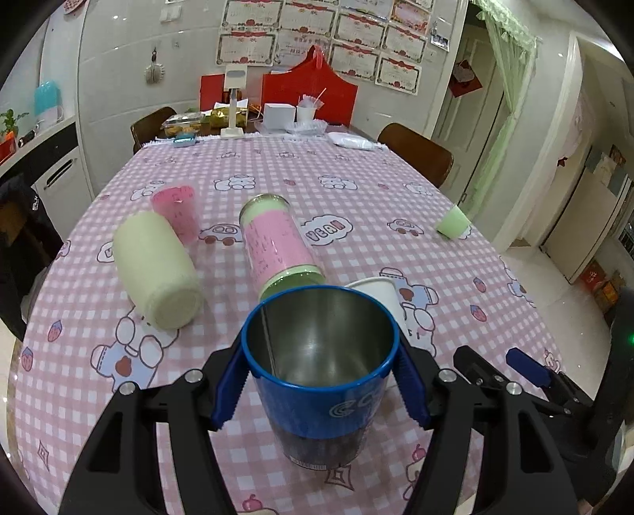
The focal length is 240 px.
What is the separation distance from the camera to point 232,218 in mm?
343

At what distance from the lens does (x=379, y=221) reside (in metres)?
0.404

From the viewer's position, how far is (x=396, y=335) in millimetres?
104

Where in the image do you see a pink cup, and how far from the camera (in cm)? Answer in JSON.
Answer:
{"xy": [178, 210], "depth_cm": 24.5}

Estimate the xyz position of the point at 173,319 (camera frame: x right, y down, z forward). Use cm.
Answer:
(-12.9, 4.8, 18.5)

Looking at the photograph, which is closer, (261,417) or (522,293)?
(261,417)

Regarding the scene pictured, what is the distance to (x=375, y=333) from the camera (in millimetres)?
125

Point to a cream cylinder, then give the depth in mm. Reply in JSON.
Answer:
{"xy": [158, 269], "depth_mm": 171}

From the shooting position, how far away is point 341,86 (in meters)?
0.850

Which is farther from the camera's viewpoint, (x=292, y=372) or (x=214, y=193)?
(x=214, y=193)

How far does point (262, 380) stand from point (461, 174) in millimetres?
2466

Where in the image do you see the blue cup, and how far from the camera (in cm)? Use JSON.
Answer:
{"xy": [317, 403], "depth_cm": 8.4}

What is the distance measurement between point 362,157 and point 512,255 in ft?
7.405

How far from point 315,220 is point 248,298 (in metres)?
0.175

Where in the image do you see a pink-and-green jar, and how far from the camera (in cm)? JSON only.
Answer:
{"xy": [277, 245], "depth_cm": 21.7}

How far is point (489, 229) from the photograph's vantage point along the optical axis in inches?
74.39

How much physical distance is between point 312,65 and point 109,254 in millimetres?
995

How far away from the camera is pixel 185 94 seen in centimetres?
82.7

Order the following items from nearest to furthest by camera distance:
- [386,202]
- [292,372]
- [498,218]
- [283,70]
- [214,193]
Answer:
[292,372] < [214,193] < [386,202] < [283,70] < [498,218]

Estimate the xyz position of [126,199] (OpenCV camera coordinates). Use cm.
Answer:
(-36.3, -12.5, 34.1)

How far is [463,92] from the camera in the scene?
151.3cm
